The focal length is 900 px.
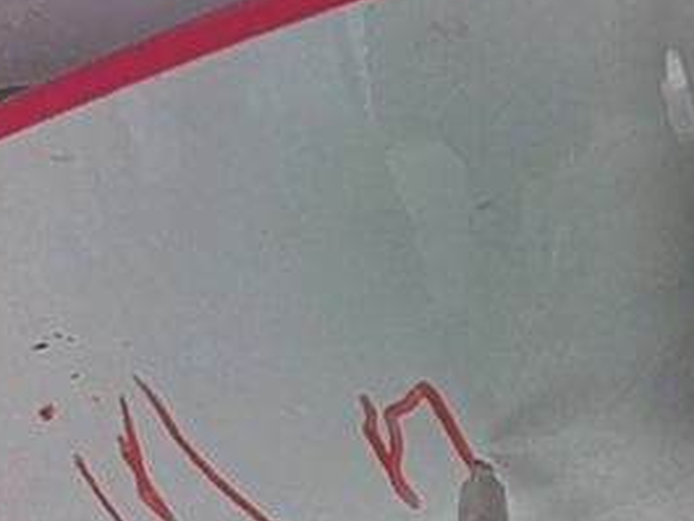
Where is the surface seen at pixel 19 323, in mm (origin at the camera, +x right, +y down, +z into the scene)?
(-67, 13, 176)

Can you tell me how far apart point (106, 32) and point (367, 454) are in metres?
0.570

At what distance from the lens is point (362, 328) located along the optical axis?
0.533ft

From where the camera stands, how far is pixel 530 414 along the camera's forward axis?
0.546ft

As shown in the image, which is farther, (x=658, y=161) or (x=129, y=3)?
(x=129, y=3)

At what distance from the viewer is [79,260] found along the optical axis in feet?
0.542

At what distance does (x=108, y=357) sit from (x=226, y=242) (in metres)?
0.039

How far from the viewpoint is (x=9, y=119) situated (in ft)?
0.503

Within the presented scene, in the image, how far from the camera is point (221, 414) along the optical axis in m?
0.179

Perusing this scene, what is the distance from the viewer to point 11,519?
20.9 cm

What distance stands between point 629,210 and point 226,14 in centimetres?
7.2

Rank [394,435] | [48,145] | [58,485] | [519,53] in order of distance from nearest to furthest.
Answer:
[519,53] → [48,145] → [394,435] → [58,485]

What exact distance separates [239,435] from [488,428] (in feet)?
0.165

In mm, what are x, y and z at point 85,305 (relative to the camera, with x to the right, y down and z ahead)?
(-51, 9, 170)

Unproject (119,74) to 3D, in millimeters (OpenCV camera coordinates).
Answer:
(-38, -30, 145)

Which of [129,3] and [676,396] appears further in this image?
[129,3]

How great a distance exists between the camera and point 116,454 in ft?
0.623

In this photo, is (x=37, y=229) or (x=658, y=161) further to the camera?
(x=37, y=229)

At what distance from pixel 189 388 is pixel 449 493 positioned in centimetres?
5.6

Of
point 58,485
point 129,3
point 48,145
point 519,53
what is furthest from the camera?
point 129,3

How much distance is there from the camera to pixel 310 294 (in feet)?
0.527

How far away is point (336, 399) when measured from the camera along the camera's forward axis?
0.172 meters

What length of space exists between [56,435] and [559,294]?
113 mm
